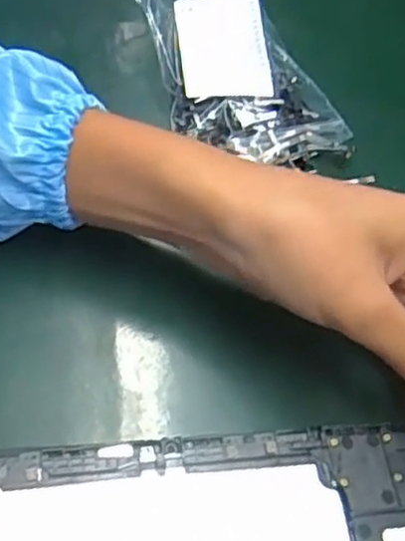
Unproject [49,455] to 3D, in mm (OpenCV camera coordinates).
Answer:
(-57, 67, 256)

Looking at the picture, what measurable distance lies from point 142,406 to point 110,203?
0.088 m

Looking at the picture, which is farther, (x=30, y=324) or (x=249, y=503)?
(x=30, y=324)

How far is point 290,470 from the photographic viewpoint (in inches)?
10.61

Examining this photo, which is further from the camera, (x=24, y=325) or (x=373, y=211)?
(x=24, y=325)

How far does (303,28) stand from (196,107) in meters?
0.106

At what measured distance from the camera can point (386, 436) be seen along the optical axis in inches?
11.02

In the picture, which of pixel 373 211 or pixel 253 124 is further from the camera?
pixel 253 124

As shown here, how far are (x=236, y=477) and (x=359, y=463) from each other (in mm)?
48

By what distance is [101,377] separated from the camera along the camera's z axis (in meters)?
0.299

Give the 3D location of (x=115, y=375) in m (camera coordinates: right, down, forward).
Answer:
(-0.038, 0.045, 0.302)

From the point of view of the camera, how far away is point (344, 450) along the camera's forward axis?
0.899 feet

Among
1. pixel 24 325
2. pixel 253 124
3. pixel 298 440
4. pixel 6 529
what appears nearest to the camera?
pixel 6 529

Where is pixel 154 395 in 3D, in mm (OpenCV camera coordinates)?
(-21, 53, 302)

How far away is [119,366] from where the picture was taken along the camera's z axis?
304 millimetres

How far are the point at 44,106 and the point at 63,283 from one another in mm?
89

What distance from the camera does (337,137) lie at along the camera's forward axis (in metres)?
0.370

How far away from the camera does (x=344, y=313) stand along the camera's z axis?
253mm

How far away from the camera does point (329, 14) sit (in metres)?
0.437

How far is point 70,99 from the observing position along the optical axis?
0.280 m

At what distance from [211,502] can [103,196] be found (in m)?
0.123

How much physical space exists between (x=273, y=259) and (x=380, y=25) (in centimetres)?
26.2

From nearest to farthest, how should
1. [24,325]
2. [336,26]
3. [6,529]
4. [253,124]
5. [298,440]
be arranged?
1. [6,529]
2. [298,440]
3. [24,325]
4. [253,124]
5. [336,26]
